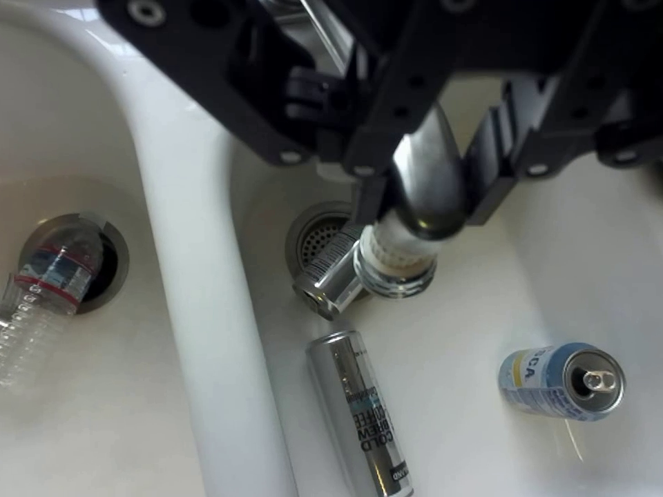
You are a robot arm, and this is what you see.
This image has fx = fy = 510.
Input: How far is the surface at (505, 335) from where the picture was taken? Roughly is fine.
Output: From the lens, the surface at (505, 335) is about 393 mm away.
Input: Is the camera more than 800 mm away from the surface at (490, 408)?
Output: no
Input: From where this photo was taken, how far away is the surface at (387, 339)? Roughly is fine.
Output: The scene depth at the surface at (387, 339) is 375 mm.
Input: Can you tell how far the surface at (362, 311) is from the camera? Roughly is fine.
Output: Relative to the camera, the surface at (362, 311) sits at a depth of 375 mm.
